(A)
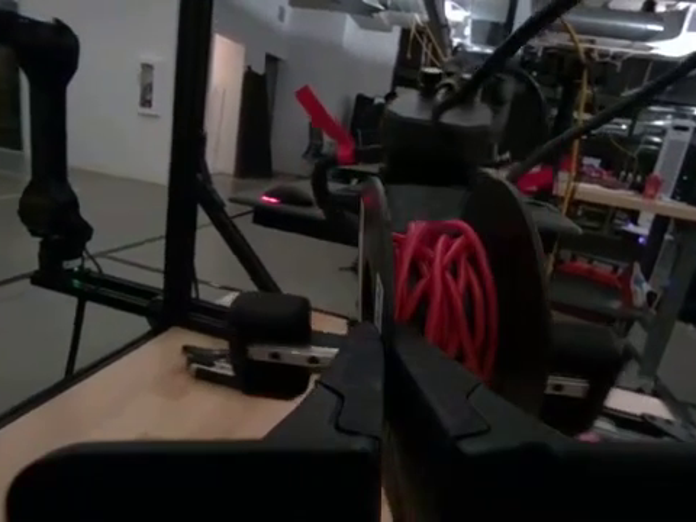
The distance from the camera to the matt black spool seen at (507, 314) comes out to one hundred twenty-nine millimetres.
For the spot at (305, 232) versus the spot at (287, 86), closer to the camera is the spot at (305, 232).
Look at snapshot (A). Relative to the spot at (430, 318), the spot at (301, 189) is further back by one thousand sixty-one millimetres.
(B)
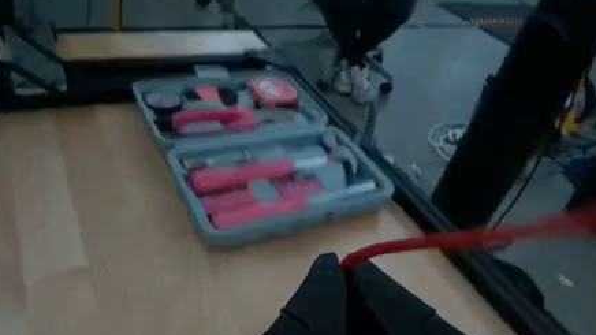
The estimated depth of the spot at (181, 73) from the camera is five hundred seventy-two millimetres.
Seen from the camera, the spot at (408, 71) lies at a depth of two thousand eight hundred twenty-two millimetres.
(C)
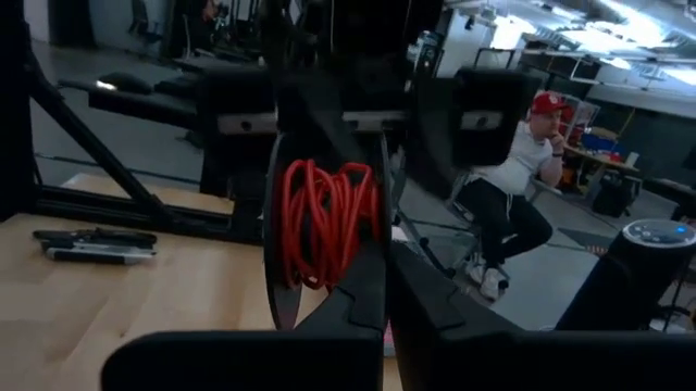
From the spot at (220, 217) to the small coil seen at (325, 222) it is six hundred thirty-seven millimetres.
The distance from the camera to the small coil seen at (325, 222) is one hundred eleven millimetres.
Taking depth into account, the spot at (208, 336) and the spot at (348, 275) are forty-six millimetres apart.
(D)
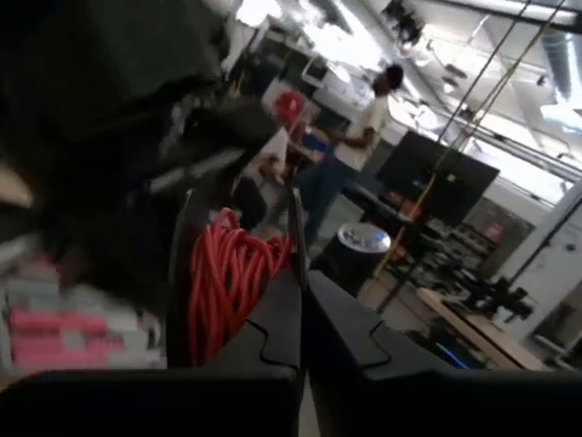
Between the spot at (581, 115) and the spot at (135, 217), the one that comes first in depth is the spot at (135, 217).
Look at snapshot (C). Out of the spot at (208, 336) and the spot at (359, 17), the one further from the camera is the spot at (359, 17).
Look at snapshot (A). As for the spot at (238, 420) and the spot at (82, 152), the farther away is the spot at (82, 152).
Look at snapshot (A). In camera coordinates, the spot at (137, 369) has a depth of five hundred eighty-seven millimetres.
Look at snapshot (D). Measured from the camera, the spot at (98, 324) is four hundred fifty-three millimetres away.
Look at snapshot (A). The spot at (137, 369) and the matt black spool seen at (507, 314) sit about five hundred sixty-seven millimetres from each other.
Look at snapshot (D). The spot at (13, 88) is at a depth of one hundred forty-two millimetres.
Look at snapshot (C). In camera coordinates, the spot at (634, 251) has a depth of seven hundred fifty-eight millimetres.
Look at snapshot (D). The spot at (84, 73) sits one hundred twenty-five millimetres from the camera.
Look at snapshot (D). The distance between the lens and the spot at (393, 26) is four thousand seven hundred eighty-eight millimetres.
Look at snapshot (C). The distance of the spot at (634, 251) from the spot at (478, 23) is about four thousand nine hundred fifteen millimetres.
